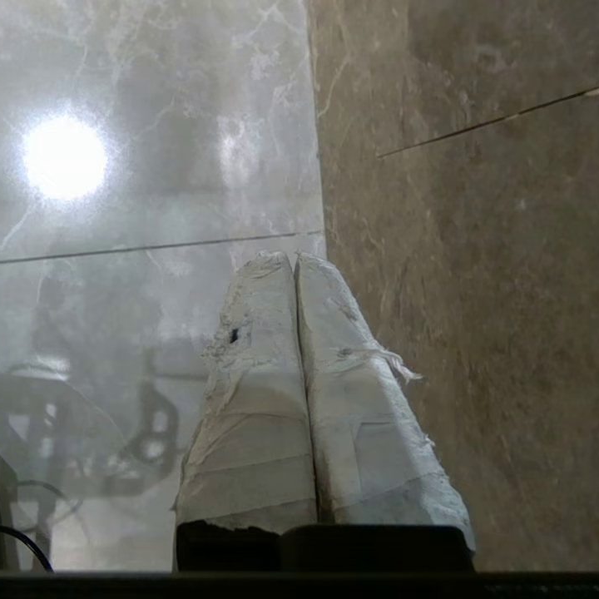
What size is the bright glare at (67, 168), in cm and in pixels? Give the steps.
True size ≈ 8.9 cm
Edge pixels: (52, 120), (77, 197)
Size in the image = sqrt((77 - 52)^2 + (197 - 120)^2) = 81 px
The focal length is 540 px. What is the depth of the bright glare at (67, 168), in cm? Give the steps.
Distance = focal length * true size / size in the image = 540 * 8.9 / 81 = 59.3 cm
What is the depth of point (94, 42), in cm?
59.5
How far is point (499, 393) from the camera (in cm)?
40.4
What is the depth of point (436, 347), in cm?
48.0
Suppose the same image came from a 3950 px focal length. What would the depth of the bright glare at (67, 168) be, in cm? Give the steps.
Distance = focal length * true size / size in the image = 3950 * 8.9 / 81 = 434.0 cm
